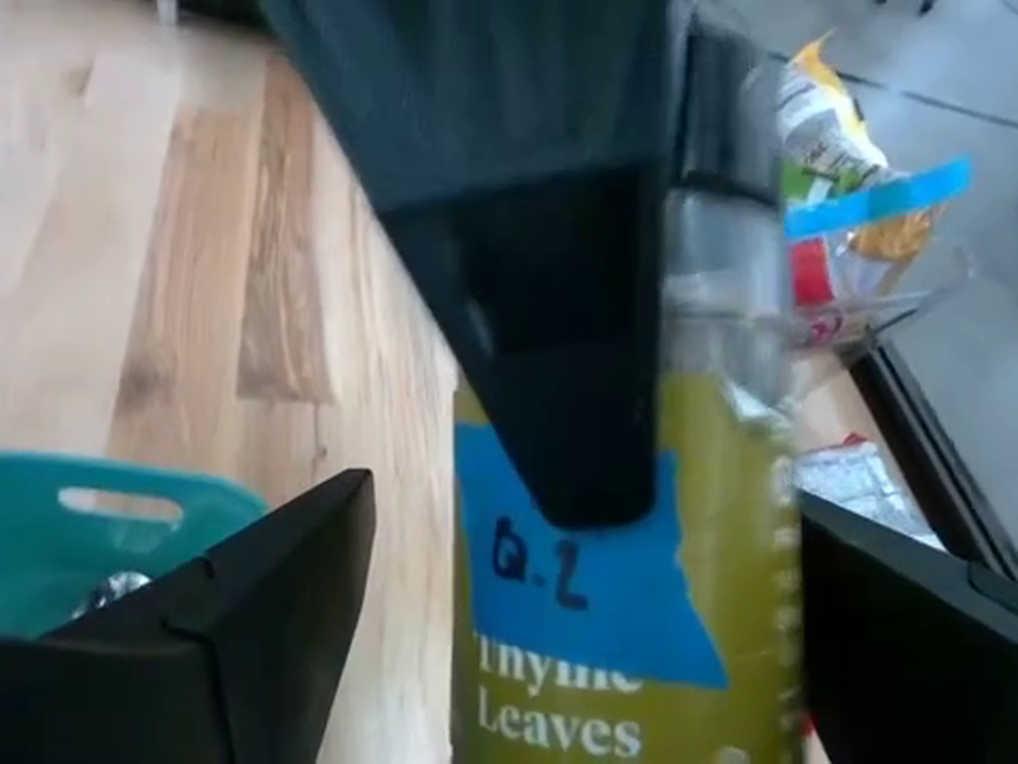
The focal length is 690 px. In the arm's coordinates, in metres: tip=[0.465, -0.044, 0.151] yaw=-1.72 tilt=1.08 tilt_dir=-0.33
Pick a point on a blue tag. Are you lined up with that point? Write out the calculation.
Blue tag: at (548, 557)
Going straight down, the gripper lands at: (561, 502)
Gap right in the picture ~ -0.014 m
Gap up in the picture ~ -0.023 m
Picture right, in the arm's axes = (cos(yaw), sin(yaw)) = (cos(-1.72), sin(-1.72)) = (-0.149, -0.989)
Picture up, in the arm's axes = (-sin(yaw), cos(yaw)) = (0.989, -0.149)
Move = gap right * picture right + gap up * picture up = -0.014 * (-0.149, -0.989) + (-0.023) * (0.989, -0.149) = (-0.021, 0.017) m
New position = tip + move = (0.465, -0.044) + (-0.021, 0.017) = (0.444, -0.027) m
Distance to move = sqrt((-0.021)**2 + 0.017**2) = 0.027 m
Lined up (within 0.02 m)? 0.027 >= 0.02, so no
